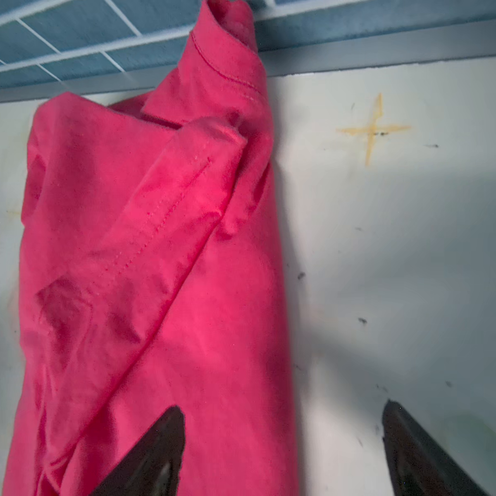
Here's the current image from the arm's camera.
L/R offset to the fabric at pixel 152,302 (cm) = 6.4 to the left
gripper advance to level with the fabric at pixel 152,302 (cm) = 6.1
